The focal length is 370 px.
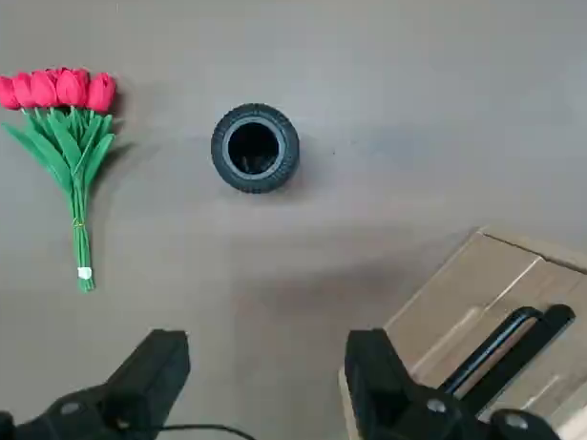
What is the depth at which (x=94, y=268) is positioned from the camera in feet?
1.969

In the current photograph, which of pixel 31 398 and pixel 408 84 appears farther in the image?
pixel 31 398

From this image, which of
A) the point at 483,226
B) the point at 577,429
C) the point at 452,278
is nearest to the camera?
the point at 577,429

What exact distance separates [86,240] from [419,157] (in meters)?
0.537

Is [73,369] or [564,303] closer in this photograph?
[564,303]

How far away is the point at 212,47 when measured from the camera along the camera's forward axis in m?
0.552

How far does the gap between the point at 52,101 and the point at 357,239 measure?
47.4cm

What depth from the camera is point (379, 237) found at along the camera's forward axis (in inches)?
23.03

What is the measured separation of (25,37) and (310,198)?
1.622 feet

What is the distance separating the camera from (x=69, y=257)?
0.599 m

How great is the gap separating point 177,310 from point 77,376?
0.214 meters

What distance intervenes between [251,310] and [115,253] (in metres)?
0.239

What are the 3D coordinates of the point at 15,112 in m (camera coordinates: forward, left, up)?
(0.569, 0.430, 0.167)

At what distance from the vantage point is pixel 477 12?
53.8 cm

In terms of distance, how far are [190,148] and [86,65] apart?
20.0 cm

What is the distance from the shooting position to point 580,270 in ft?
1.193

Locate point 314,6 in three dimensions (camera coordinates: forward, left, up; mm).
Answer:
(542, -31, 315)

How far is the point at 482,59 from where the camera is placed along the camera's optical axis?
547mm

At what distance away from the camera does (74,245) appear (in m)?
0.573

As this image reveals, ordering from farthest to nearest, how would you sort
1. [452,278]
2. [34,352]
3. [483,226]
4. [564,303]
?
[34,352], [483,226], [452,278], [564,303]

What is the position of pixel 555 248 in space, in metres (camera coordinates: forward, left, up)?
(0.412, -0.296, -0.032)

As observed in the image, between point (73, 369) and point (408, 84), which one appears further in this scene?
point (73, 369)

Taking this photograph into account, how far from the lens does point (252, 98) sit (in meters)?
0.561
